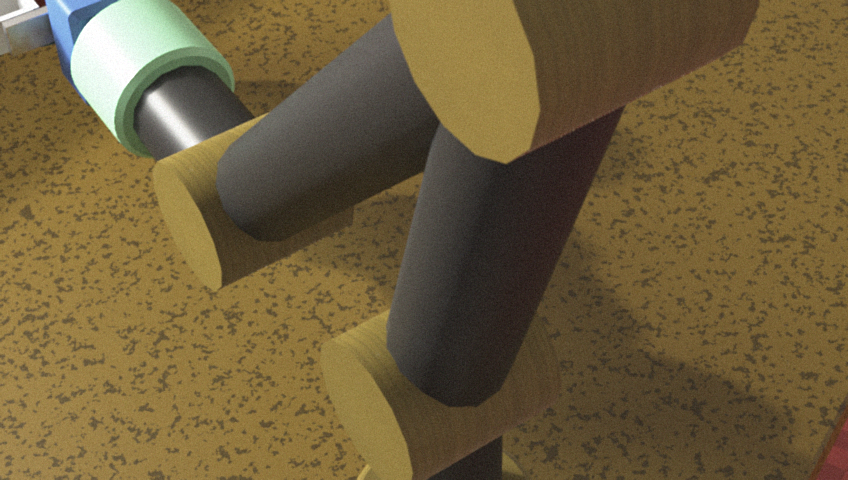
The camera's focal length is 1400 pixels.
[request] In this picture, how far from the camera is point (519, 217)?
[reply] 15.1 inches.
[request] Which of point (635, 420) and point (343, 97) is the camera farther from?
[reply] Point (635, 420).
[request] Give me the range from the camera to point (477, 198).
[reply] 15.0 inches.
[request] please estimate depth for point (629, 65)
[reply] 12.5 inches.
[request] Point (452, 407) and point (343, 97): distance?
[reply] 4.9 inches.
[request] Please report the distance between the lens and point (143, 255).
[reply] 29.0 inches.
